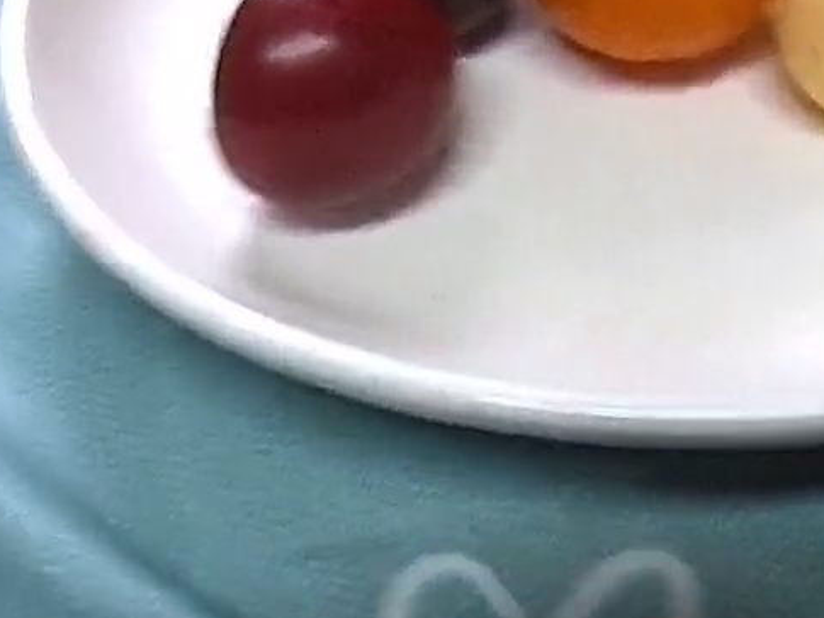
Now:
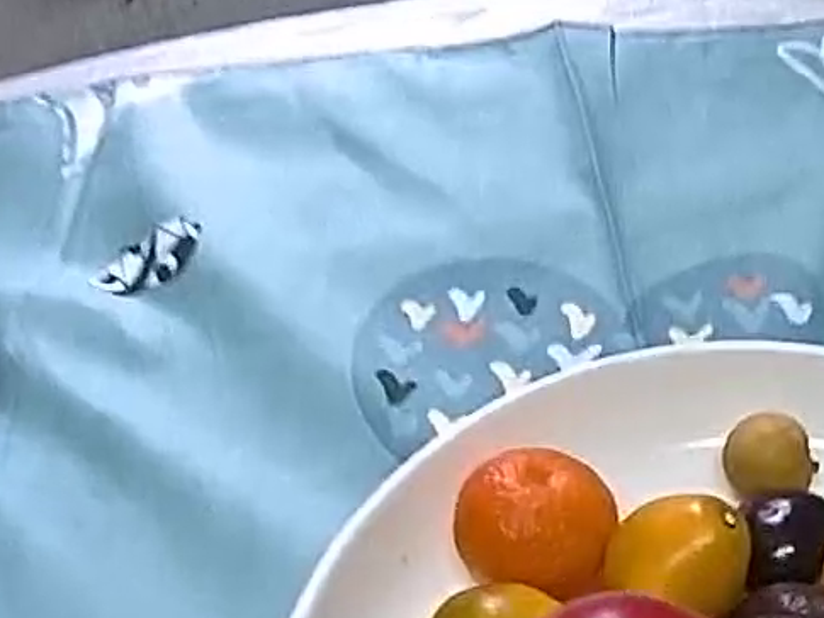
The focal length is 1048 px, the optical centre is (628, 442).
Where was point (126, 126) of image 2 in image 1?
out of view
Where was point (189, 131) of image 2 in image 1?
out of view
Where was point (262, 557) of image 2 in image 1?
out of view
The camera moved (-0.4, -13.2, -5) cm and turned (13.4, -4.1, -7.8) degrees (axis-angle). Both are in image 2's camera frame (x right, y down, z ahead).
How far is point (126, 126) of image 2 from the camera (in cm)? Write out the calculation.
Same point in image 1: out of view, so can't triangulate
Depth by eye ≈ 43.5 cm
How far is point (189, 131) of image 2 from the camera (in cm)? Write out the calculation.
Same point in image 1: out of view, so can't triangulate
Depth by eye ≈ 43.4 cm
